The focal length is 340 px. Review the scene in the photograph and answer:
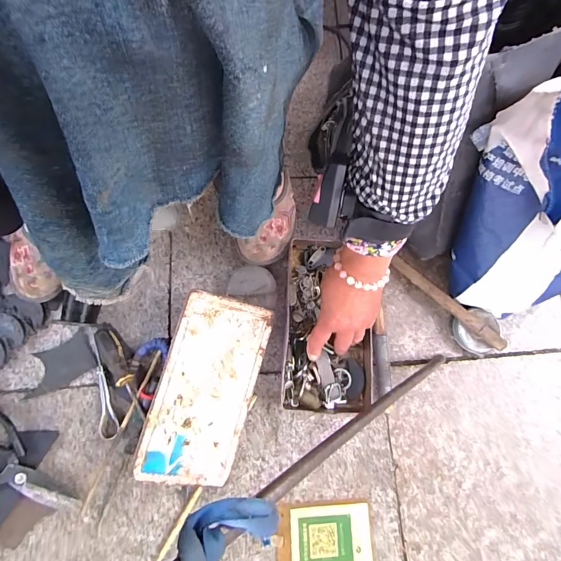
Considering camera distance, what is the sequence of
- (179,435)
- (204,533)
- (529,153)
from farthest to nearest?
(179,435), (529,153), (204,533)

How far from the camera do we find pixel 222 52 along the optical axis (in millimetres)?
125

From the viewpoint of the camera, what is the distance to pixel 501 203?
0.351 m

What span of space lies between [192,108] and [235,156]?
0.105ft

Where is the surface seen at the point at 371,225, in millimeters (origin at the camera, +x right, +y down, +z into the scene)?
(80, -49, 291)

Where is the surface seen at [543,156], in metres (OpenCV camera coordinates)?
(0.230, -0.109, 0.284)

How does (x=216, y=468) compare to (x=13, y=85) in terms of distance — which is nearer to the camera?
(x=13, y=85)

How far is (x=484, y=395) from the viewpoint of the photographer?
18.62 inches

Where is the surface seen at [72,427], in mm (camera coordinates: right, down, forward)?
(-266, 187, 459)

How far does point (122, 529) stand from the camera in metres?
0.439

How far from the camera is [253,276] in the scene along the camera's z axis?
46.9 centimetres

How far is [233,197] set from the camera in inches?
8.27

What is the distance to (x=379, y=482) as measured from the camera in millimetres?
454

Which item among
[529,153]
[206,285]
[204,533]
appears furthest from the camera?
[206,285]

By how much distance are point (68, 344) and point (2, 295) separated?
116 millimetres

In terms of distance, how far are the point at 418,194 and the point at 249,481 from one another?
0.403 meters

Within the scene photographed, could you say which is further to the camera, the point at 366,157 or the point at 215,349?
the point at 215,349

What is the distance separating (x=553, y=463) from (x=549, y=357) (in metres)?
0.135

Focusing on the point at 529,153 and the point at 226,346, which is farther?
the point at 226,346

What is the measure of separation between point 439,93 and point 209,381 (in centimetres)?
38.8

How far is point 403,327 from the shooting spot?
49.1cm

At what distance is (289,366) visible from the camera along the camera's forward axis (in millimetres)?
449

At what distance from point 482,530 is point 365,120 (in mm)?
510
